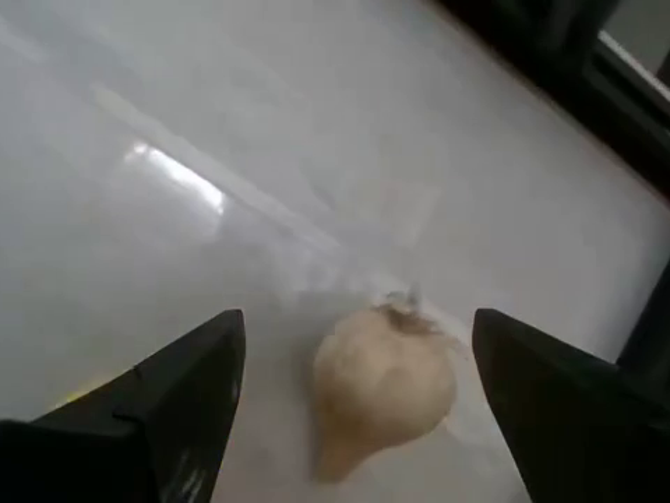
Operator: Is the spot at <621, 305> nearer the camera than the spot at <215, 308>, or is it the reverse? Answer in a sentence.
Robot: Of the two, the spot at <621, 305> and the spot at <215, 308>, the one nearest the camera is the spot at <215, 308>.
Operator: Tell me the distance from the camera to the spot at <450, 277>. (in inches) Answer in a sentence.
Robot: In this image, the depth of the spot at <450, 277> is roughly 7.8 inches.
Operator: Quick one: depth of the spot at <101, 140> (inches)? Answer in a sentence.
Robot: In this image, the depth of the spot at <101, 140> is roughly 6.6 inches.
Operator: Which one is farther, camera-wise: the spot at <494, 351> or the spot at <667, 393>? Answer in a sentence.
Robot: Of the spot at <494, 351> and the spot at <667, 393>, the one farther from the camera is the spot at <494, 351>.
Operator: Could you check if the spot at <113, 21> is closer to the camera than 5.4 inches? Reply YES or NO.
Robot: NO.
